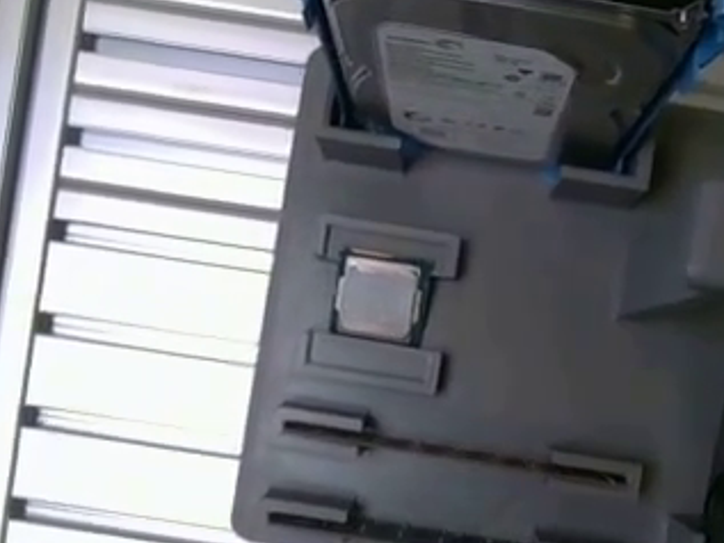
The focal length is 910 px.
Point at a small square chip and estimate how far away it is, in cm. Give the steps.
Position in the image: (382, 297)
Edges: (337, 292), (423, 306)
Apparent size = √((423 - 337)² + (306 - 292)²) = 87 px
True size ≈ 3.5 cm
Depth = focal length · true size / apparent size = 910 · 3.5 / 87 = 36.6 cm
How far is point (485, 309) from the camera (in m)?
0.372
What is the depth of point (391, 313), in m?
0.365
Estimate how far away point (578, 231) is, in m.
0.372
